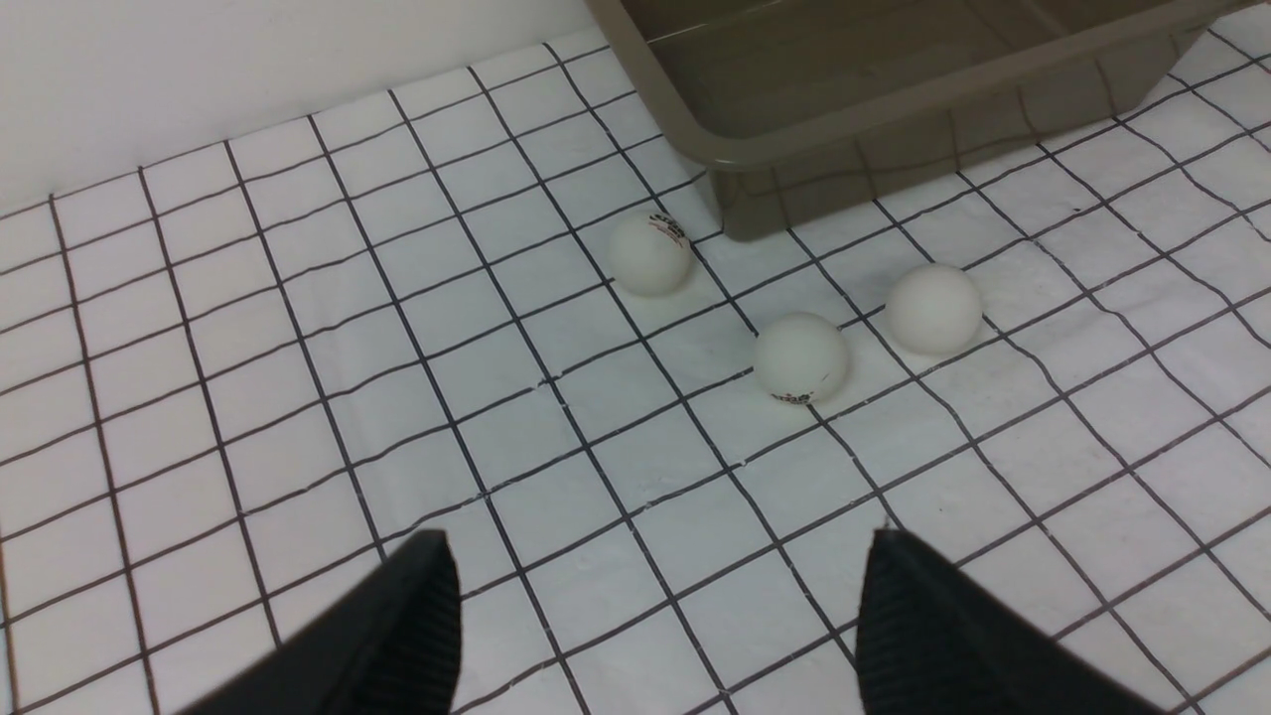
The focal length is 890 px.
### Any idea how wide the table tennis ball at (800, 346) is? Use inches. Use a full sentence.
The table tennis ball at (800, 346) is roughly 1.6 in across.

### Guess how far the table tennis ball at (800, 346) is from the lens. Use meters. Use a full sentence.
The z-distance from the camera to the table tennis ball at (800, 346) is 0.377 m.

